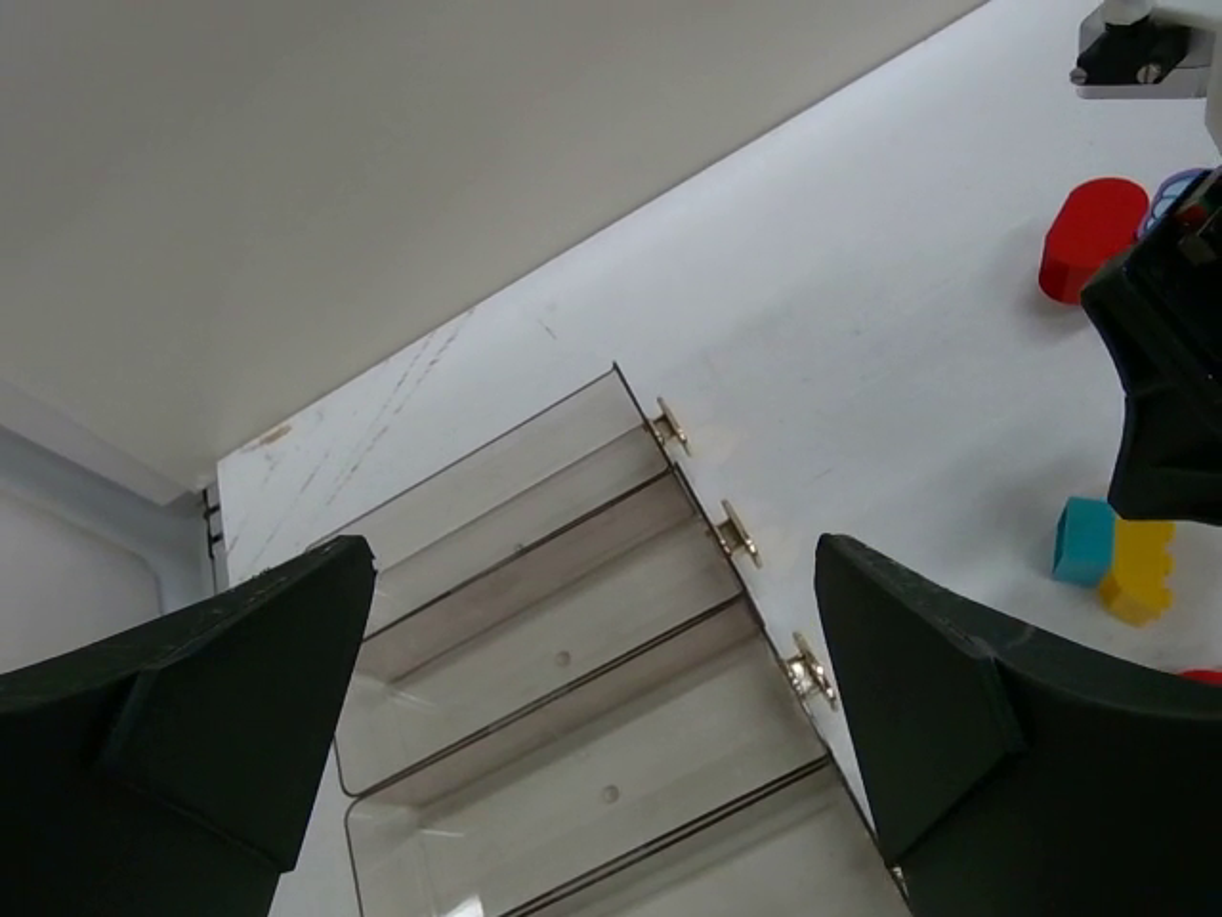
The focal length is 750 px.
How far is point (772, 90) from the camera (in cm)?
54.7
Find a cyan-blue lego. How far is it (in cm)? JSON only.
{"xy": [1089, 520], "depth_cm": 33.9}
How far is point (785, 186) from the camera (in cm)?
53.8
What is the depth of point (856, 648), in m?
0.124
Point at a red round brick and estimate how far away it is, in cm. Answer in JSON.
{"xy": [1096, 224], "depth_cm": 39.0}
